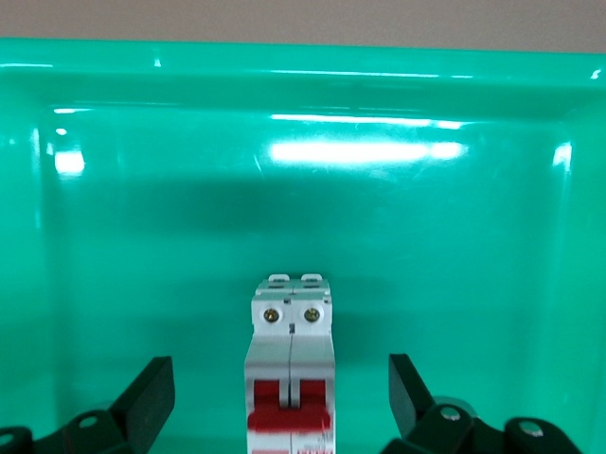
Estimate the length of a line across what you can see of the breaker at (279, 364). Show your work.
Physical size ≈ 3.5 cm
Edge pixels: (245, 364), (334, 364)
Size in pixels = 334 - 245 = 89 px
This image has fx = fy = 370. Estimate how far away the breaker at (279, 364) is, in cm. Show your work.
Distance = focal length * physical size / size in pixels = 370 * 3.5 / 89 = 14.6 cm
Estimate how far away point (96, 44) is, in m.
0.15
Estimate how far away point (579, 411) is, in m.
0.19
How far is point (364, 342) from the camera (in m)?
0.21
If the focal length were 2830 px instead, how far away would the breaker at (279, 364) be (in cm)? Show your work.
Distance = focal length * physical size / size in pixels = 2830 * 3.5 / 89 = 111.3 cm
